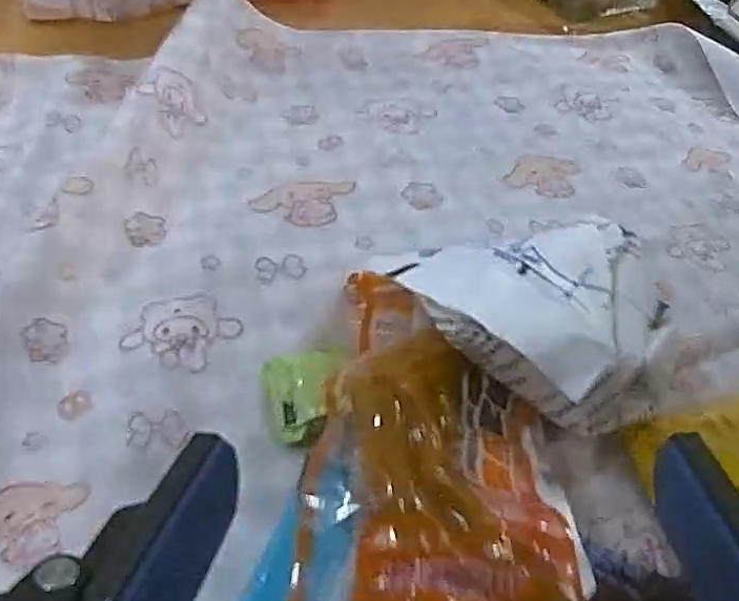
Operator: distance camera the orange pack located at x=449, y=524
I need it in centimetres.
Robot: Approximately 15.6 centimetres.
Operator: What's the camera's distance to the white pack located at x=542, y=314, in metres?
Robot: 0.193 metres, roughly.
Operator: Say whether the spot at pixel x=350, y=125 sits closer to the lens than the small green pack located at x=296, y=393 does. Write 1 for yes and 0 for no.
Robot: 0
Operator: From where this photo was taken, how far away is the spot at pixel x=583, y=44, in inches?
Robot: 17.8 inches or so.
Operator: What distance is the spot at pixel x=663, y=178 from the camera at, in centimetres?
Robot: Roughly 35.7 centimetres.
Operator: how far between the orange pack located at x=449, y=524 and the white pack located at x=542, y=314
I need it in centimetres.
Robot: About 7.3 centimetres apart.
